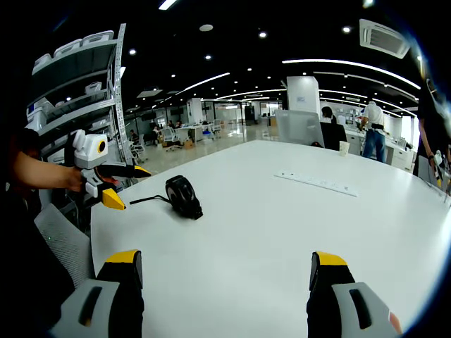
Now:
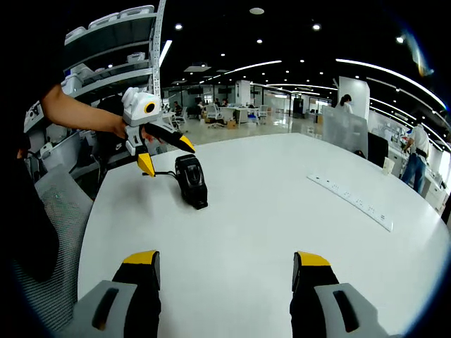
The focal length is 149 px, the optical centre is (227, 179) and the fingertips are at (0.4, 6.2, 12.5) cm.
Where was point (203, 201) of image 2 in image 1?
[199, 211]
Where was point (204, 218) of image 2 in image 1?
[203, 225]
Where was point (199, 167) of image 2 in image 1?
[189, 185]
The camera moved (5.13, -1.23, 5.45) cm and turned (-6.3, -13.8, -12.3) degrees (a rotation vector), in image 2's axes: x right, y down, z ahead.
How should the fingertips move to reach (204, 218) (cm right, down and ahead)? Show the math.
Same point in image 1: (203, 225)
Lens distortion: small
Corrected for the turn = (203, 225) rotated by (6.3, 13.8, 12.3) degrees = (232, 205)
Parallax in x = 232 - 204 = 28 px
Pixels from centre = 232 - 227 = 5 px
Depth = (focal length * move right - pixels from centre * move ahead) / parallax = (149 * 5.13 - 5 * 5.45) / 28 = (764.37 - 27.25) / 28 = 737.12 / 28 = 26.3 cm
Right of the camera ~ -4.2 cm
Down from the camera ~ 7.1 cm
Offset = (right, down, depth) - fingertips = (-4.2, 7.1, 26.3) - (0.4, 6.2, 12.5) = (-4.6, 0.9, 13.8) cm
Between the fingers? no
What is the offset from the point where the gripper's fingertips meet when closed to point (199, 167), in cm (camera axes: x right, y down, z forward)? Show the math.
Same point in image 1: (189, 185)
Lens distortion: small
Corrected for the turn = (189, 185) rotated by (6.3, 13.8, 12.3) degrees = (227, 164)
Parallax in x = 227 - 199 = 28 px
Pixels from centre = 227 - 227 = 0 px
Depth = (focal length * move right - pixels from centre * move ahead) / parallax = (149 * 5.13 - 0 * 5.45) / 28 = (764.37 - 0) / 28 = 764.37 / 28 = 27.3 cm
Right of the camera = (x - centre x) * depth / focal length = (199 - 227) * 27.3 / 149 = -5.1 cm
Down from the camera = (y - centre y) * depth / focal length = (167 - 179) * 27.3 / 149 = -2.2 cm
Offset = (right, down, depth) - fingertips = (-5.1, -2.2, 27.3) - (0.4, 6.2, 12.5) = (-5.5, -8.4, 14.8) cm
Between the fingers? no
